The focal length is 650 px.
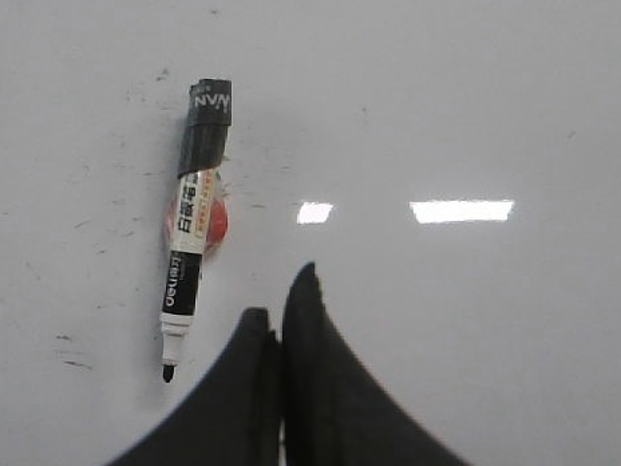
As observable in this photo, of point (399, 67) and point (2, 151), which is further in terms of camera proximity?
point (399, 67)

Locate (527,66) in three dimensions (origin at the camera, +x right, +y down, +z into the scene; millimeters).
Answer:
(114, -87, 346)

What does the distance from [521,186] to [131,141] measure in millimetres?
200

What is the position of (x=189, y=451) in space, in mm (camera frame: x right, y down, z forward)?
(-13, 24, 73)

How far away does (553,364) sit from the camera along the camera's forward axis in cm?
34.5

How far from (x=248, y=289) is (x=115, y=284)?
6.4 centimetres

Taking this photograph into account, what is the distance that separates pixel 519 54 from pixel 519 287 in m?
0.12

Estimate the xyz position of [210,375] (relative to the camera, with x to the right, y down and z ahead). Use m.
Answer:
(-0.015, 0.021, 0.097)

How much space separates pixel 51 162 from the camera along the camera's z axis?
317 millimetres

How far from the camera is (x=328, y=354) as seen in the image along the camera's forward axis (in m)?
0.10

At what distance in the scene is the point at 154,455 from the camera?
7.2 cm

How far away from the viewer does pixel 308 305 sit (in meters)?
0.11

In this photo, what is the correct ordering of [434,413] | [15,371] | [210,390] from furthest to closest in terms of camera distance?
1. [434,413]
2. [15,371]
3. [210,390]

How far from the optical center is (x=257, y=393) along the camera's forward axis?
91mm

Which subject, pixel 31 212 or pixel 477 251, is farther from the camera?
pixel 477 251

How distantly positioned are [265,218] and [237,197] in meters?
0.02

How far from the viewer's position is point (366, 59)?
13.25 inches

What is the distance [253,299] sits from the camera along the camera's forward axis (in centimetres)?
32.7

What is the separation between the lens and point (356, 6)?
33.7 cm

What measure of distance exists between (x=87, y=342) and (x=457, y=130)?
213mm

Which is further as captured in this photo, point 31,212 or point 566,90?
point 566,90

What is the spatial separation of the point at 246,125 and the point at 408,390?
15.6cm

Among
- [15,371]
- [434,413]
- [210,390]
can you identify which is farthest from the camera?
[434,413]
